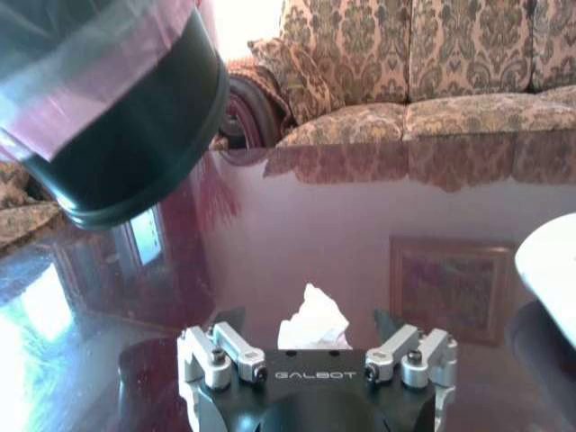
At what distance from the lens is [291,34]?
177.9 cm

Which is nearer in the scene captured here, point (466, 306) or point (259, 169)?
point (466, 306)

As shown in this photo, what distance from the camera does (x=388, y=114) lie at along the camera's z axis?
134.8 cm

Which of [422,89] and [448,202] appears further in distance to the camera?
[422,89]

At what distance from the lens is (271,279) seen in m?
0.379

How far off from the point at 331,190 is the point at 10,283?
558 mm

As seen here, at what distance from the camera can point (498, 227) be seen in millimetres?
401

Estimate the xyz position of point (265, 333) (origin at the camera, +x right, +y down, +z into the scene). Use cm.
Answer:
(-2.6, 8.9, 30.4)

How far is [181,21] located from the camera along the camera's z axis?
0.267 meters

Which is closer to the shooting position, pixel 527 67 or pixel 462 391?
pixel 462 391

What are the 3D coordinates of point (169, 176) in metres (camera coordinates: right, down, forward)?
(-0.119, -0.031, 0.285)

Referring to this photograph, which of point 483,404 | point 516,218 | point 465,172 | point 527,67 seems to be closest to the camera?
point 483,404

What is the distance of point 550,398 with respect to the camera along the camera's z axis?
214 mm

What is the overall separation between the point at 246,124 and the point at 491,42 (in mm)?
1247

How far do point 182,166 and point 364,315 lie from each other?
0.715 feet

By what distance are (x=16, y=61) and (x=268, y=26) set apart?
2166mm

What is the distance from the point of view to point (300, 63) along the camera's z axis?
1.465 meters

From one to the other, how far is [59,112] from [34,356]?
23.4 centimetres

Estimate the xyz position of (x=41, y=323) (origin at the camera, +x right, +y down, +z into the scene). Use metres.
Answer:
(-0.318, 0.100, 0.370)

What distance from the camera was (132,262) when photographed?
0.464m

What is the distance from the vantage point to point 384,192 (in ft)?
1.791

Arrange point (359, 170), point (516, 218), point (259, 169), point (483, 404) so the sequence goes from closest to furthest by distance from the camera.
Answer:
point (483, 404) → point (516, 218) → point (359, 170) → point (259, 169)

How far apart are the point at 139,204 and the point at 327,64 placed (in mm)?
1633
